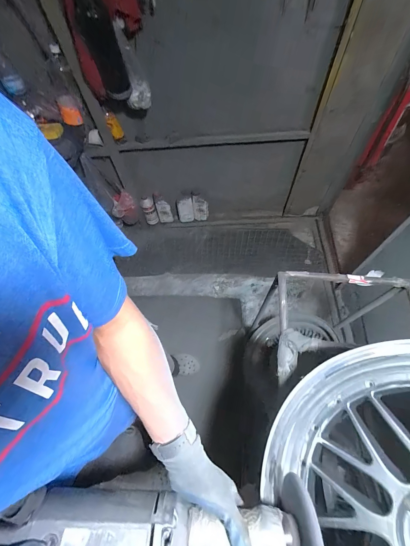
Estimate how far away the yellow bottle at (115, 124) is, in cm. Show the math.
Edges: (107, 111), (120, 140)
True span ≈ 14.3 cm
Span in the image = √((120 − 107)² + (140 − 111)²) = 32 px
Focal length ≈ 250 px
Depth = focal length × true span ÷ span in the image = 250 × 14.3 ÷ 32 = 111.7 cm
